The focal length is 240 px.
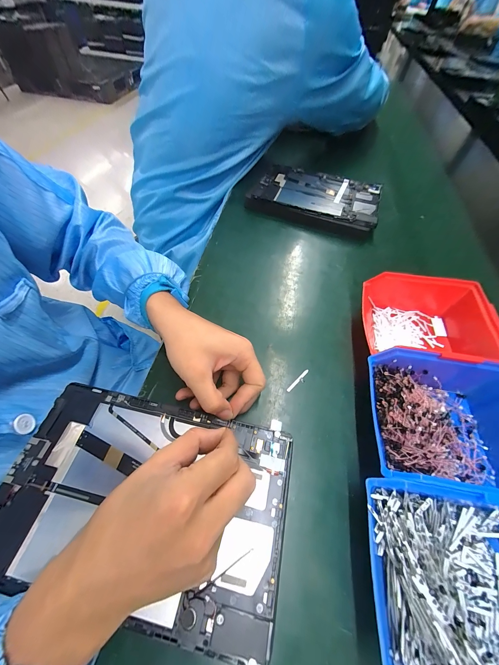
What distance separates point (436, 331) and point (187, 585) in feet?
1.275

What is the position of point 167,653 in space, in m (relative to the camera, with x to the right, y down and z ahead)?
(-0.060, 0.238, 0.172)

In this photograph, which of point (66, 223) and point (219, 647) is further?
point (66, 223)

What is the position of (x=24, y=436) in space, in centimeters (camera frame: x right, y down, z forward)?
(-22.4, 10.5, 23.4)

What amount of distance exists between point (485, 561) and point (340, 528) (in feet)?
0.385

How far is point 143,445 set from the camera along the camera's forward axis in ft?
0.733

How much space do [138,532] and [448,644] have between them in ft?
0.736

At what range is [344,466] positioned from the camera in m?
0.240

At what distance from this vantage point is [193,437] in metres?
0.198

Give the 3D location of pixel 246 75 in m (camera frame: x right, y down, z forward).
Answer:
(-0.004, -0.432, 0.402)

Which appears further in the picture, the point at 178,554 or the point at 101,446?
the point at 101,446

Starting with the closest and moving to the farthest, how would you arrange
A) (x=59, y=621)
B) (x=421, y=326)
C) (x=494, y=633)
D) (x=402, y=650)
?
(x=59, y=621) → (x=402, y=650) → (x=494, y=633) → (x=421, y=326)

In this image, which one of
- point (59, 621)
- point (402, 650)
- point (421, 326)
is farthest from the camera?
point (421, 326)

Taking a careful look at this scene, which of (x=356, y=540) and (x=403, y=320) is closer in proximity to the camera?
(x=356, y=540)

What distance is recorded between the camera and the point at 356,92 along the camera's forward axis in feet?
1.635

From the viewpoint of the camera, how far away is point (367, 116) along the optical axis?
0.563 metres

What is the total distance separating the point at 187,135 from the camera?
474mm

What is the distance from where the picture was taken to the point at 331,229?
0.448 meters

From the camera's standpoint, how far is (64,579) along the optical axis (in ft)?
0.437

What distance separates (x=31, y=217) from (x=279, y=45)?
45.8cm

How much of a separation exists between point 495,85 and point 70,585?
79.58 inches

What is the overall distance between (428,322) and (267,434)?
0.939 ft

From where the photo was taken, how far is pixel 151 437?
0.228 meters
